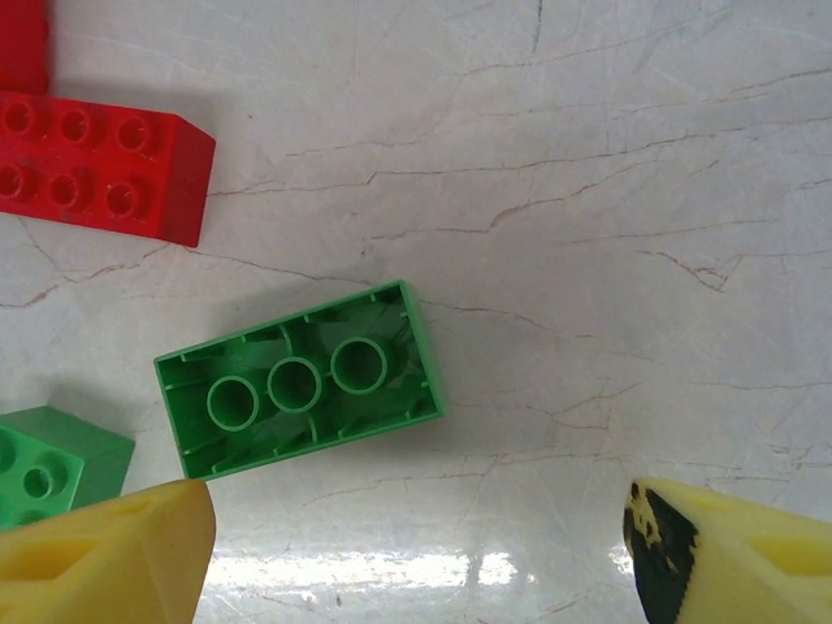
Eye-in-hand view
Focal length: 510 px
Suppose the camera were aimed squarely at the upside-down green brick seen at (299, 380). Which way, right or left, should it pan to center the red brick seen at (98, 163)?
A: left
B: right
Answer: A
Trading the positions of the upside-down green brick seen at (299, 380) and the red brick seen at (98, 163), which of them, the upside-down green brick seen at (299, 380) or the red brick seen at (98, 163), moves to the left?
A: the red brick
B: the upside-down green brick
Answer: B
